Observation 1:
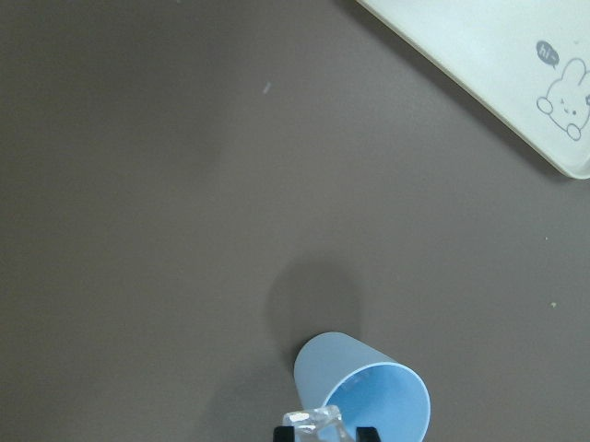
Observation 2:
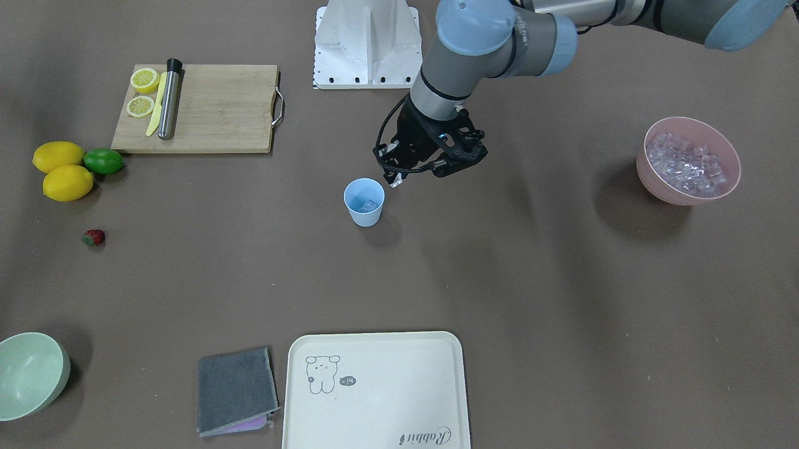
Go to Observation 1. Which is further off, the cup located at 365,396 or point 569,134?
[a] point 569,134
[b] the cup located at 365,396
[a]
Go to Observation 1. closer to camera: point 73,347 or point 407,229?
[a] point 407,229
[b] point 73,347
[b]
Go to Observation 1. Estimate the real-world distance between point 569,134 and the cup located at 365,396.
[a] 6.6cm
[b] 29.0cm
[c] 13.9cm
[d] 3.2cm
[b]
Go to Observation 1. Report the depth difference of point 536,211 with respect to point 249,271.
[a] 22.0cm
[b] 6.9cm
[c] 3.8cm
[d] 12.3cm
[b]
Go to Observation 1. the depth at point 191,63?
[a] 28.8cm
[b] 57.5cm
[a]
